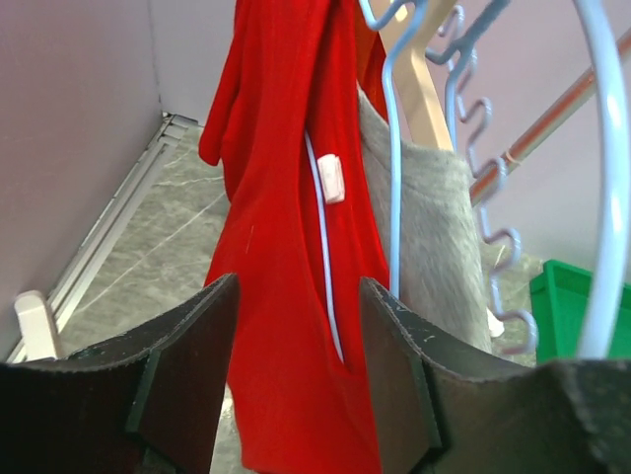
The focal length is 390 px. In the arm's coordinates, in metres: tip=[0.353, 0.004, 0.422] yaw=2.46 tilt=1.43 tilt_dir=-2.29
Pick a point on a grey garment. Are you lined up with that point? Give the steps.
Grey garment: at (441, 266)
Going straight down, the gripper lands at: (224, 414)
Error right in the image ≈ 0.053 m
Error up in the image ≈ 0.008 m
Image right, in the arm's axes = (cos(yaw), sin(yaw)) = (cos(2.46), sin(2.46)) = (-0.777, 0.630)
Image up, in the arm's axes = (-sin(yaw), cos(yaw)) = (-0.630, -0.777)
Move = error right · image right + error up · image up = 0.053 · (-0.777, 0.630) + 0.008 · (-0.630, -0.777) = (-0.046, 0.027) m
New position = tip + move = (0.353, 0.004) + (-0.046, 0.027) = (0.307, 0.031) m
Length of the move = √((-0.046)² + 0.027²) = 0.053 m
Lined up (within 0.02 m)? 0.053 ≥ 0.02, so no
